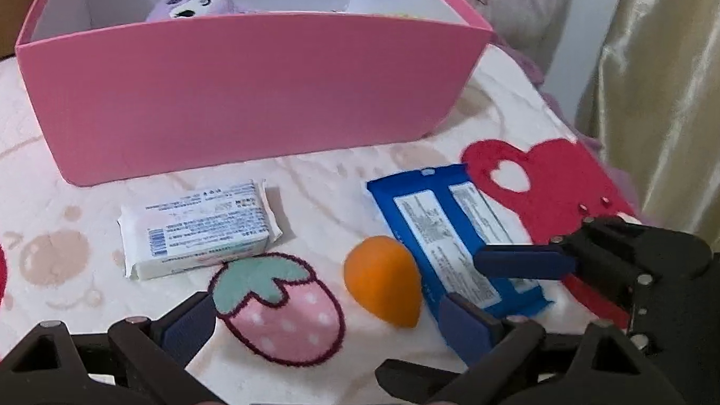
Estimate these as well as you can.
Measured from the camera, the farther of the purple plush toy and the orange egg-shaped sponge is the purple plush toy.
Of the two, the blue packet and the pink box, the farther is the blue packet.
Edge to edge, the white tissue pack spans 41 millimeters.
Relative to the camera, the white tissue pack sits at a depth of 204 millimeters.
